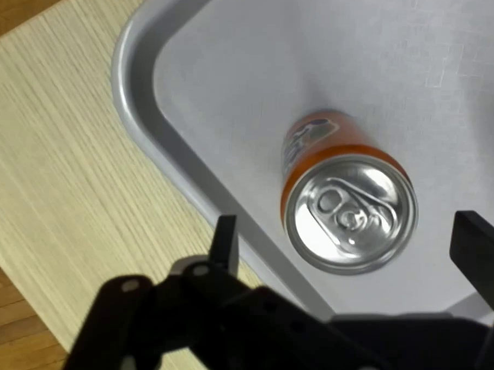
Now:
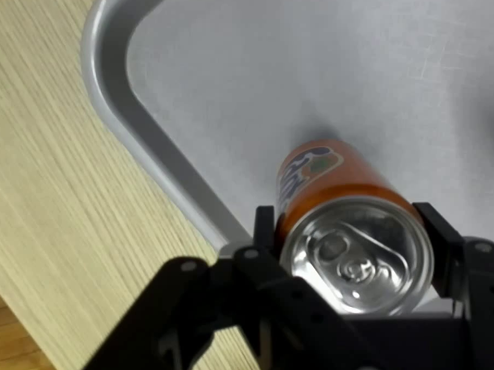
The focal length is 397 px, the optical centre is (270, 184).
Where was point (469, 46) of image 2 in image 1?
[486, 54]
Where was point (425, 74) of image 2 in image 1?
[443, 83]
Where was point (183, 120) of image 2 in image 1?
[209, 136]
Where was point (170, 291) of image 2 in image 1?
on the gripper
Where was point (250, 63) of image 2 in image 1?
[273, 79]
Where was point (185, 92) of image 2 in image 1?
[211, 109]
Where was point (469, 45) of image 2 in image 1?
[486, 53]
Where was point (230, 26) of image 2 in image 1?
[252, 45]
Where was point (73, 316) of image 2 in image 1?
hidden
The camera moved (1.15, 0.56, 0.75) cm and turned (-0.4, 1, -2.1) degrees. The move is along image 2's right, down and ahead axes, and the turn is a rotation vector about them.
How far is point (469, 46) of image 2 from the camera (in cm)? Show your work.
Same point in image 1: (486, 54)
Lens distortion: small
Without the rotation = (486, 54) rotated by (0.4, -1, 2.1) degrees = (482, 60)
Shift in y = 60 − 46 = 14 px
Pixels from centre = 60 − 184 = -124 px
Depth = (focal length × move down − pixels from centre × move ahead) ÷ shift = (397 × 0.56 − (-124) × 0.75) ÷ 14 = (222.32 − (-93)) ÷ 14 = 315.32 ÷ 14 = 22.5 cm
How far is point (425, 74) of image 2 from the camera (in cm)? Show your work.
Same point in image 1: (443, 83)
Lens distortion: small
Without the rotation = (443, 83) rotated by (0.4, -1, 2.1) degrees = (439, 87)
Shift in x = 439 − 425 = 14 px
Pixels from centre = 439 − 270 = 169 px
Depth = (focal length × move right − pixels from centre × move ahead) ÷ shift = (397 × 1.15 − 169 × 0.75) ÷ 14 = (456.55 − 126.75) ÷ 14 = 329.8 ÷ 14 = 23.6 cm
